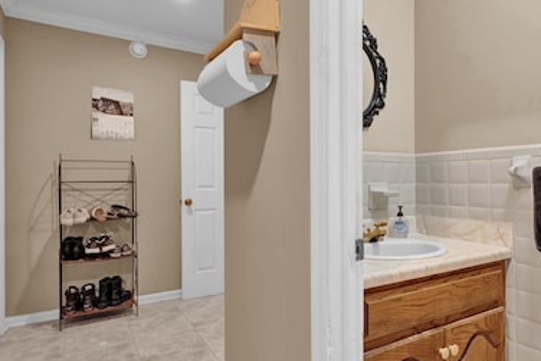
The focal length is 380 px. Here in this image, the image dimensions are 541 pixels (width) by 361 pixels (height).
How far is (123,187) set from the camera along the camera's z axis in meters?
3.60

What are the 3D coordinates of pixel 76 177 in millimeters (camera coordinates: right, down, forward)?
(-1598, -26, 3451)

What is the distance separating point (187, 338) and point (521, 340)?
218 cm

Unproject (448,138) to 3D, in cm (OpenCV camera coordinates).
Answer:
(96, -22, 189)

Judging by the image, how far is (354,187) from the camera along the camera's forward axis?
955mm

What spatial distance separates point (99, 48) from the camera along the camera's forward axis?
138 inches

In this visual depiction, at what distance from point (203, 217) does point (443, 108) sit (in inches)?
103

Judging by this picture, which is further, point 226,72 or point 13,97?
point 13,97

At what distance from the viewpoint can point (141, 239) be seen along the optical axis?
12.0 ft

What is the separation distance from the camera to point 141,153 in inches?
144

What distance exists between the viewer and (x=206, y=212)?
388 centimetres

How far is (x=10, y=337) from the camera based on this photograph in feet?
9.92

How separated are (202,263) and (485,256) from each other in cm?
289

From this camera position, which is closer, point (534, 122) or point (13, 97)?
point (534, 122)

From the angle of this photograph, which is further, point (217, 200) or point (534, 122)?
point (217, 200)

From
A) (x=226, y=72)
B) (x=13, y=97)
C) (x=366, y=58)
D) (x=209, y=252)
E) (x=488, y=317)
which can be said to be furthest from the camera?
(x=209, y=252)

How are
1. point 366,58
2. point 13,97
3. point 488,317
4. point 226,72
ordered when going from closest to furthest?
point 226,72 < point 488,317 < point 366,58 < point 13,97

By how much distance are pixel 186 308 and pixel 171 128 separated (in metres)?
1.67

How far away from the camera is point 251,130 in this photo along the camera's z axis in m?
1.40

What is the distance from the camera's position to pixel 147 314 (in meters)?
3.40

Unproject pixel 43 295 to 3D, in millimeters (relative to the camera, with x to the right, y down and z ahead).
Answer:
(-1781, 925, 3329)

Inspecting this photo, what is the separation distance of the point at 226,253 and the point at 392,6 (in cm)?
160

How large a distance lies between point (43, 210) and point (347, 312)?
3.13m
